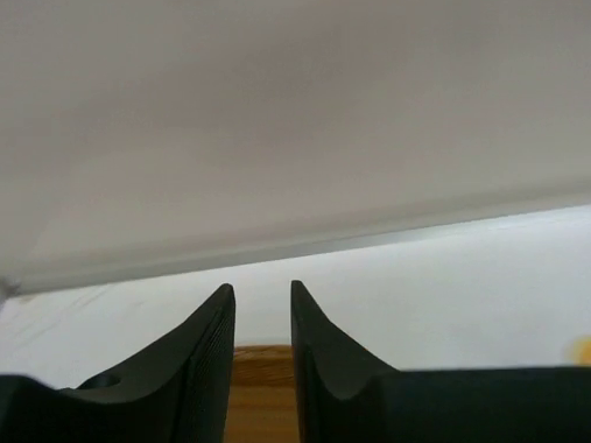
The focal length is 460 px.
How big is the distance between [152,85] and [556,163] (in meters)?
0.442

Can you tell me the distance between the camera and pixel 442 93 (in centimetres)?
45.2

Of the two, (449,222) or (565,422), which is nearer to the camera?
(565,422)

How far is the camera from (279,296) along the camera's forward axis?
1.974 ft

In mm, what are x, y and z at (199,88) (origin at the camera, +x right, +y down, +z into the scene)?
(-97, -135, 462)

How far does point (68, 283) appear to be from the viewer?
0.763m

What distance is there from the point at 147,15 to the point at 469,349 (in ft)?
1.479

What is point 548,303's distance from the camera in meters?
0.485

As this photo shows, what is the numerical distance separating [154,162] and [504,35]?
39.2 cm

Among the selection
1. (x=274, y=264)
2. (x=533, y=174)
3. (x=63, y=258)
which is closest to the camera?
(x=533, y=174)

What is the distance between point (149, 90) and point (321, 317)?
16.56 inches

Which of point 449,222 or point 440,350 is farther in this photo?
point 449,222

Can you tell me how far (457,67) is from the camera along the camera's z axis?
0.426 m

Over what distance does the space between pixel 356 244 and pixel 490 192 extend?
176 mm

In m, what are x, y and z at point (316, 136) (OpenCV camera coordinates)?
(0.023, -0.092, 0.505)

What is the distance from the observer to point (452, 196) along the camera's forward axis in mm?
568

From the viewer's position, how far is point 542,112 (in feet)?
1.513

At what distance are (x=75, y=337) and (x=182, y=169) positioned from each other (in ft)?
1.083

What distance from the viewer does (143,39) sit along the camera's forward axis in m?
0.422

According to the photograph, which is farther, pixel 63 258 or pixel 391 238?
pixel 63 258

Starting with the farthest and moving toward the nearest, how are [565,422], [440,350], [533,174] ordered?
[533,174] → [440,350] → [565,422]

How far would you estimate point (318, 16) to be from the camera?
0.396 m

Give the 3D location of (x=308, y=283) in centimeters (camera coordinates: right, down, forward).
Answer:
(1.6, 8.2, 60.1)
